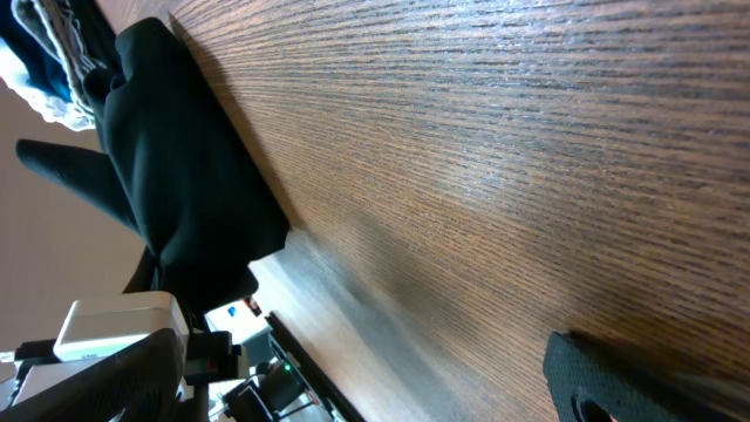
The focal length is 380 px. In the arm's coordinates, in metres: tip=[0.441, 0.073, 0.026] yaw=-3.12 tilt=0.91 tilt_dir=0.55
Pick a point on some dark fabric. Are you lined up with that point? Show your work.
Dark fabric: at (209, 220)
Spot straight below the gripper: (468, 264)
Gap right in the picture ≈ -0.157 m
Gap up in the picture ≈ -0.089 m, ignoring height (the point only appears above the landing spot because of the viewpoint)
Picture right, in the arm's axes = (cos(yaw), sin(yaw)) = (cos(-3.12), sin(-3.12)) = (-1.000, -0.022)
Picture up, in the arm's axes = (-sin(yaw), cos(yaw)) = (0.022, -1.000)
Move = gap right · picture right + gap up · picture up = -0.157 · (-1.000, -0.022) + (-0.089) · (0.022, -1.000) = (0.155, 0.092) m
New position = tip + move = (0.441, 0.073) + (0.155, 0.092) = (0.596, 0.165) m
Length of the move = √(0.155² + 0.092²) = 0.180 m
Lined up (within 0.02 m)? 0.180 ≥ 0.02, so no
